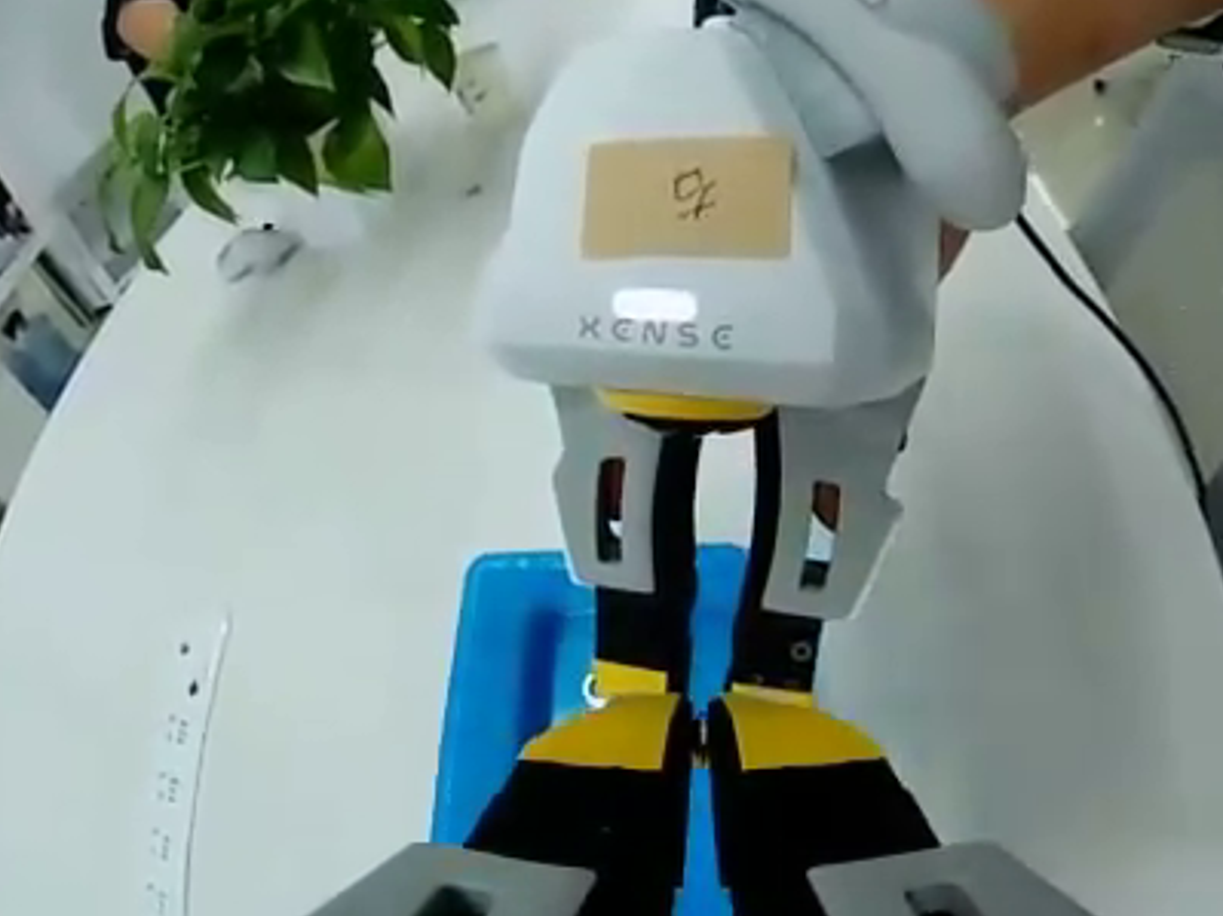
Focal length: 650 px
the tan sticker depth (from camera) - 0.07 meters.
